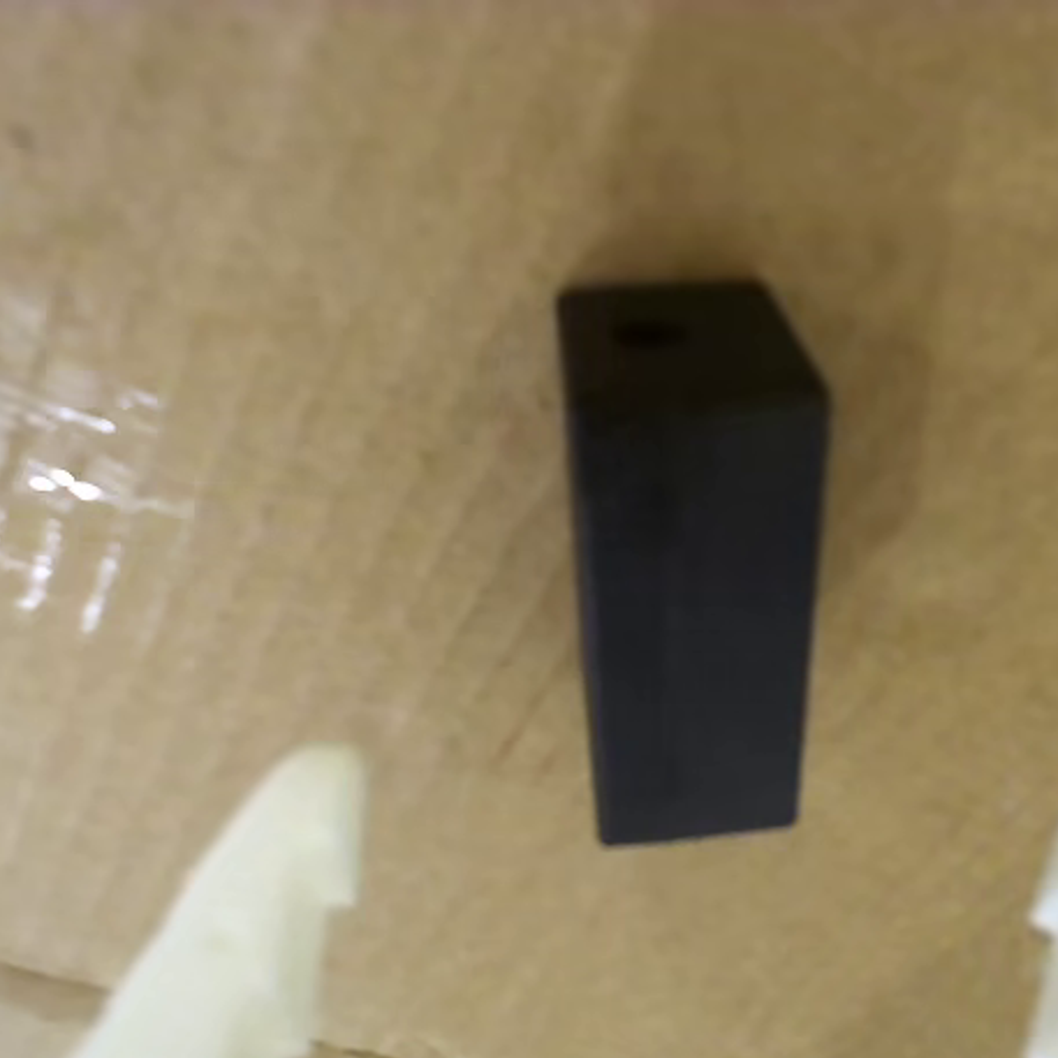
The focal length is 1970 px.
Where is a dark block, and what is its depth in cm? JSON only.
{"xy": [698, 403], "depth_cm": 10.9}
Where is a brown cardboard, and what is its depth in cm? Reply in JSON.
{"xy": [234, 260], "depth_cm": 12.6}
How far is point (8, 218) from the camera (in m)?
0.123
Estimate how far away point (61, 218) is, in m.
0.123
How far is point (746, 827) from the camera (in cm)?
13.3
